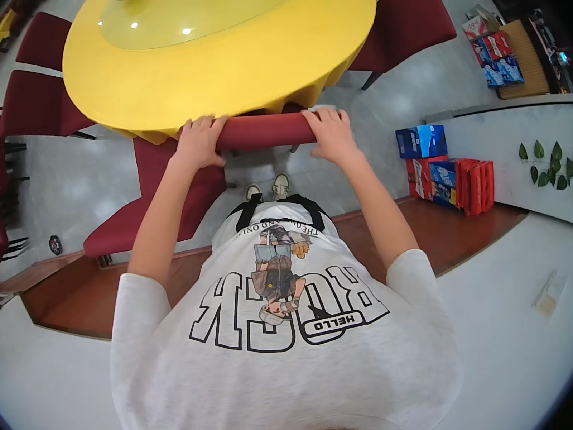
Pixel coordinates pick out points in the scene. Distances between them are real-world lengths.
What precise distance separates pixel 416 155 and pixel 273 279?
149.0cm

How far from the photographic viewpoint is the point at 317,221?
20.51 inches

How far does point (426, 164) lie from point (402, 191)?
1.144 ft

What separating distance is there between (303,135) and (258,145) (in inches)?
4.33

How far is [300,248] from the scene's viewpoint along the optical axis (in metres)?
0.342

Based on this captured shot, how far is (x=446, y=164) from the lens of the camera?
1.066m

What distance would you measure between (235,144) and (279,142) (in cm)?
10.2

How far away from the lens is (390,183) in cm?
158.0

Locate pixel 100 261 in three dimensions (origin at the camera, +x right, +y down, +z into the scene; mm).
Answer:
(-1599, 412, 1370)

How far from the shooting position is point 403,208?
1477mm

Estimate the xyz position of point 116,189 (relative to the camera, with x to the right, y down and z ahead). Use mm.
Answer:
(-1257, -182, 1273)

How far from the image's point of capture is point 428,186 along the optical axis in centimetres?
130.6

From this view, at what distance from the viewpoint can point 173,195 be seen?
0.342 m

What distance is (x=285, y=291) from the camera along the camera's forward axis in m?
0.260

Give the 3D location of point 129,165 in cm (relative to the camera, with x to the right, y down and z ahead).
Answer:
(-112.6, -35.5, 126.8)

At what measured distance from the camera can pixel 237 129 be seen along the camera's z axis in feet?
1.499

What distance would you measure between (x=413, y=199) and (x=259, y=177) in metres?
1.158

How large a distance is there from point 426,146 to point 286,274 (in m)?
1.445
